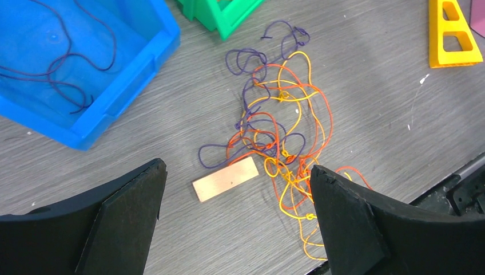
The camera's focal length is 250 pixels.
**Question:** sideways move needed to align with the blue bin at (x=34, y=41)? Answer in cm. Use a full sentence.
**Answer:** The off-center distance of the blue bin at (x=34, y=41) from the gripper centerline is 22.0 cm left.

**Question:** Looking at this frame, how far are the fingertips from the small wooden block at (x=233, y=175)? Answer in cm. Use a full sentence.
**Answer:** The small wooden block at (x=233, y=175) lies roughly 13.9 cm from the fingertips.

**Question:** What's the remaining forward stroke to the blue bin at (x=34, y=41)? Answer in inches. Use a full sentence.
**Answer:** The along-axis distance from the fingertips to the blue bin at (x=34, y=41) works out to 6.6 in.

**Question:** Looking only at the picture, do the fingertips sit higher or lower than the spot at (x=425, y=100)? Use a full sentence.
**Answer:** The fingertips are lower in the picture.

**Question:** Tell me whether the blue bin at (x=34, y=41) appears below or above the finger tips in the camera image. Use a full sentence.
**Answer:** The blue bin at (x=34, y=41) appears above the finger tips in the camera image.

